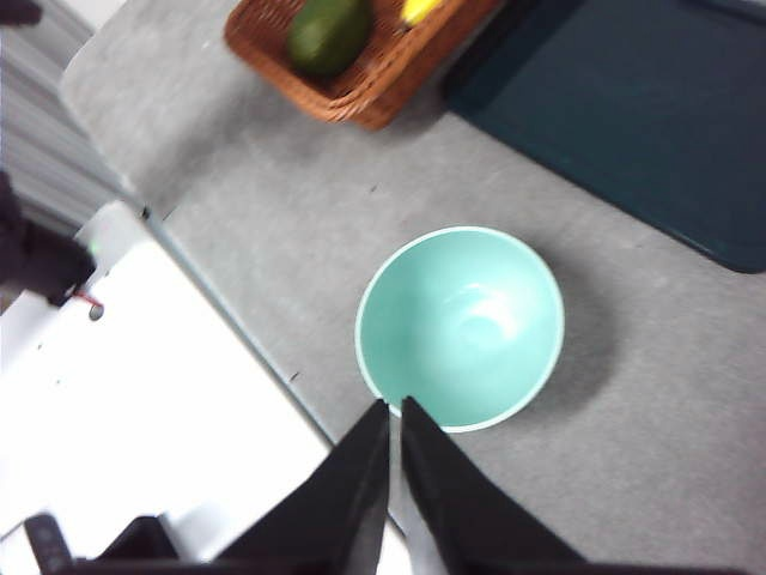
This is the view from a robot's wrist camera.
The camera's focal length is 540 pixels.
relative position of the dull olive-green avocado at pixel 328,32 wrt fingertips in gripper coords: left 5.3 cm, up 10.5 cm, forward 39.1 cm
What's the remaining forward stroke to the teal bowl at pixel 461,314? 22.5 cm
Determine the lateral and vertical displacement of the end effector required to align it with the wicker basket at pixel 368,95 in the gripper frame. left 1.8 cm, up 5.9 cm
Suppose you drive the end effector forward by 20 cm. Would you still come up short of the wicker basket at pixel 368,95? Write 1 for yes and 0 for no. 1
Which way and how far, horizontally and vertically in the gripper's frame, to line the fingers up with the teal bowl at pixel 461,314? right 4.6 cm, down 7.6 cm
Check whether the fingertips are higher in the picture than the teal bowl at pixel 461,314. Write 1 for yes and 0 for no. 0
